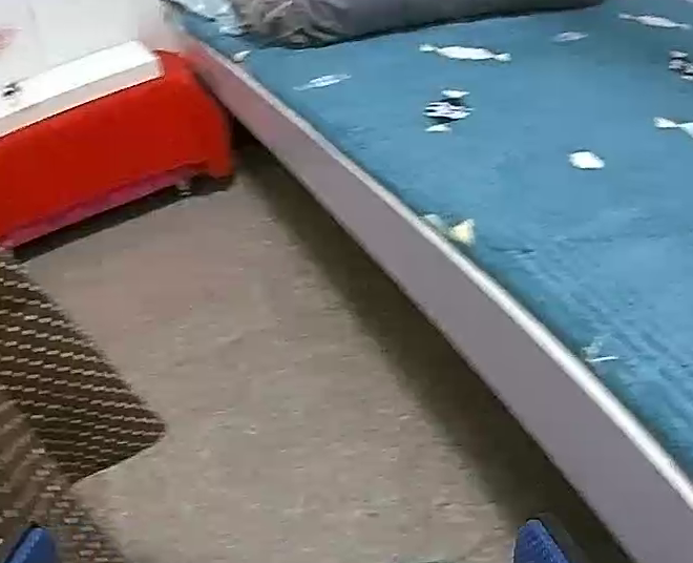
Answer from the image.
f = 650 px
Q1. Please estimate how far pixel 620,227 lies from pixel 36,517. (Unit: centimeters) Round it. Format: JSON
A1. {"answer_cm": 63}

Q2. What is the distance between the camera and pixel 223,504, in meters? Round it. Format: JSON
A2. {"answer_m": 0.93}

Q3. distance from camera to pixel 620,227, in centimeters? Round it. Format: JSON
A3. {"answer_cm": 67}

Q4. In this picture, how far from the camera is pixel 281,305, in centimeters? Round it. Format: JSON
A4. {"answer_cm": 129}

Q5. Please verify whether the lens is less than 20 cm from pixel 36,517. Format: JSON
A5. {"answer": false}

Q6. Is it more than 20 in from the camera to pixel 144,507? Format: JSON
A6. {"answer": true}

